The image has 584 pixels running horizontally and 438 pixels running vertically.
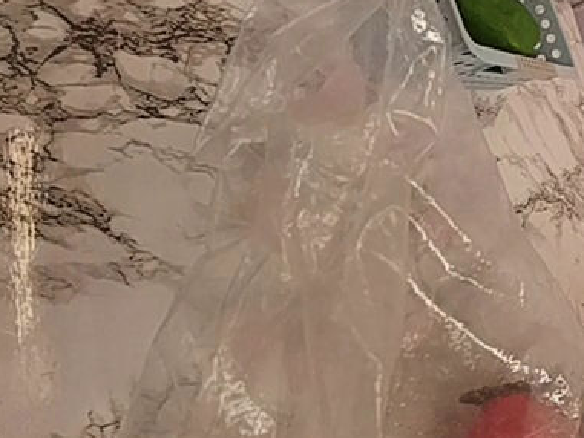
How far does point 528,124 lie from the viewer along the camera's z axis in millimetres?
489

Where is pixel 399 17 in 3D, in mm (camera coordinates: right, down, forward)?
(50, -99, 237)

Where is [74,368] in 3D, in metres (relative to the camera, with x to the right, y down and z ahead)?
(-0.088, 0.057, 0.188)

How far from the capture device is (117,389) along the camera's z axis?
0.196 meters

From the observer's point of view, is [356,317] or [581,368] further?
[581,368]

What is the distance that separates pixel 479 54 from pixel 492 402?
0.192 meters

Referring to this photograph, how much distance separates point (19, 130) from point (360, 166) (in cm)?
14.4

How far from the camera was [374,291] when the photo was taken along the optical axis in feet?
0.667

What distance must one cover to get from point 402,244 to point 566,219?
0.384m

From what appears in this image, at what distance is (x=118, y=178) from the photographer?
219 millimetres

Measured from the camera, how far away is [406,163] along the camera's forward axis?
0.740ft

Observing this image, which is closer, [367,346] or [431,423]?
[367,346]

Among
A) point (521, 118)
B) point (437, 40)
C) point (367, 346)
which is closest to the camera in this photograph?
point (367, 346)

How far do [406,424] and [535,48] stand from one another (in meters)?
0.365

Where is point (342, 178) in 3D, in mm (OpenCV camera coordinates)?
(20, -16, 207)

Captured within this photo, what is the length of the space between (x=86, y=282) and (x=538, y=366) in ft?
0.776

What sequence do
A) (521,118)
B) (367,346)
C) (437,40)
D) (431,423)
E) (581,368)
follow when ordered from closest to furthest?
(367,346), (431,423), (437,40), (581,368), (521,118)

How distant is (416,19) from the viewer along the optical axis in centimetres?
24.4

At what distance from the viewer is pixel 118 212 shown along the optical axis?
215 millimetres

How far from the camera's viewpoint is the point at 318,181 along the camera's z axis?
203 millimetres

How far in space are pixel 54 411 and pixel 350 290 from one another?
127mm

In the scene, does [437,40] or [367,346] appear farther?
[437,40]

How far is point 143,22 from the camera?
0.792 feet
